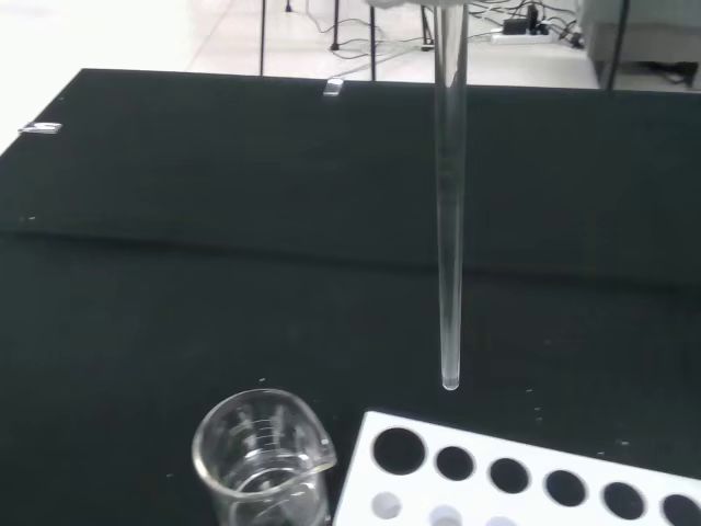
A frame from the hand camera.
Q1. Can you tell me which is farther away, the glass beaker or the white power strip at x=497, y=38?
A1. I think the white power strip.

